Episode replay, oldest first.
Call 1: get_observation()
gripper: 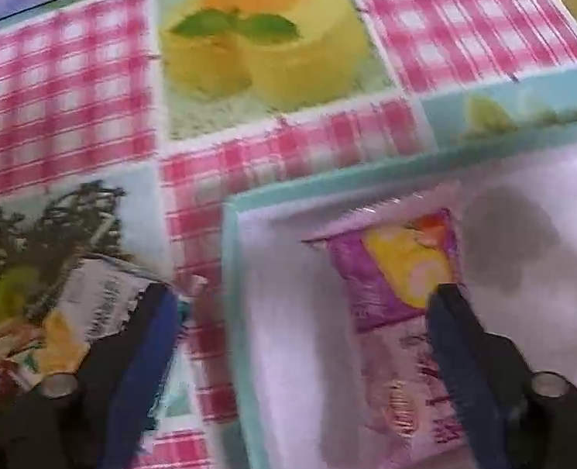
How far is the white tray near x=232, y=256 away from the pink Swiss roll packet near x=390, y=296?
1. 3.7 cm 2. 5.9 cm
2.
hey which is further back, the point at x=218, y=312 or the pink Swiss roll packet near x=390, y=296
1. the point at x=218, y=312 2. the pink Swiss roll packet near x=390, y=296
1.
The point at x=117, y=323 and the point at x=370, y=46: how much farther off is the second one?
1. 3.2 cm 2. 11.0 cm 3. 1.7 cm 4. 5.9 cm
4.
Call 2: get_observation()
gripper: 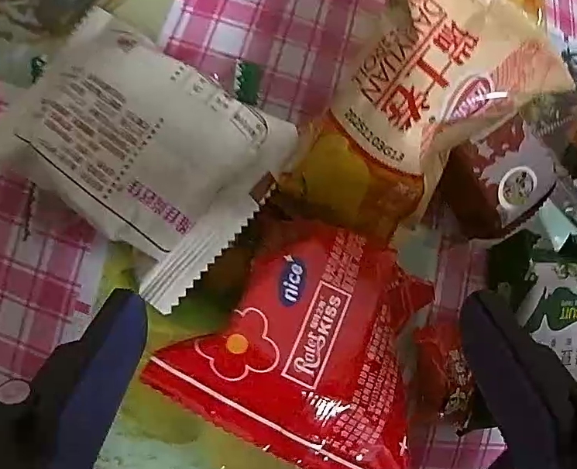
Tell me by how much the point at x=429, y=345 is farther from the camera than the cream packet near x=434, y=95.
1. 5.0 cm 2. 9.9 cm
1.
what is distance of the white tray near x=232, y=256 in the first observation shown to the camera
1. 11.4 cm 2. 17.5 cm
2.
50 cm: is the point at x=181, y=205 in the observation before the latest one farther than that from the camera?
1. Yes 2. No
2.
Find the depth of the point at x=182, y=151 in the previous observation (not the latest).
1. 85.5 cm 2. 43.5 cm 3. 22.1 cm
3.
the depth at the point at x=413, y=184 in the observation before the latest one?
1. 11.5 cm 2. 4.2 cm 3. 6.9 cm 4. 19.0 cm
4.
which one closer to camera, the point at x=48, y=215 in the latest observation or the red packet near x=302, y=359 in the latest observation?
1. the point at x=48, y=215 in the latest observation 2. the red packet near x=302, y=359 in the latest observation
2.
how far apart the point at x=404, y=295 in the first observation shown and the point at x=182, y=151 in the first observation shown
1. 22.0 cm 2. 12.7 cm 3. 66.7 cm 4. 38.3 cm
2.
